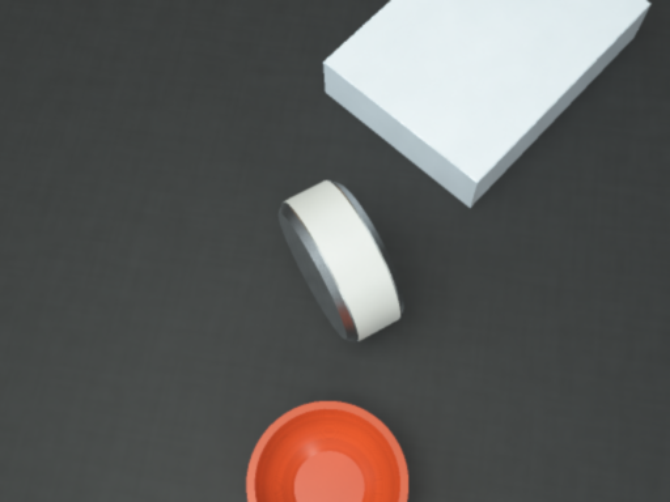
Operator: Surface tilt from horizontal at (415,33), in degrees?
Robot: 0 deg.
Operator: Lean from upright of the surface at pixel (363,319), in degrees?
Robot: 22 deg.
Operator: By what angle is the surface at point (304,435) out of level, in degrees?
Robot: 47 deg.
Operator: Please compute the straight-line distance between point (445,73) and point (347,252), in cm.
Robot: 15.3 cm.
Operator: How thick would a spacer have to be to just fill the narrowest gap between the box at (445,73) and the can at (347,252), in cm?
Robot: 6.1 cm.
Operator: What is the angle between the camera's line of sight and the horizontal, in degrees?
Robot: 69 deg.
